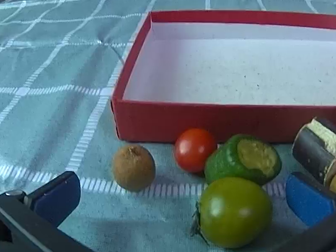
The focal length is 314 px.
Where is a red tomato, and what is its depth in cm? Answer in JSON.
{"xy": [194, 149], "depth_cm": 18.1}
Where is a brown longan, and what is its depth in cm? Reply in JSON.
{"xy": [133, 167], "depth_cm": 16.5}
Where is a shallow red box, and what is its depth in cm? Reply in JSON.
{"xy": [293, 118], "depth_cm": 19.3}
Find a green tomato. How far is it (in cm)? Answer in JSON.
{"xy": [234, 212], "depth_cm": 12.8}
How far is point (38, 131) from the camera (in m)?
0.22
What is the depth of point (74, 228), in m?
0.15
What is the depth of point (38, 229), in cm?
7.2
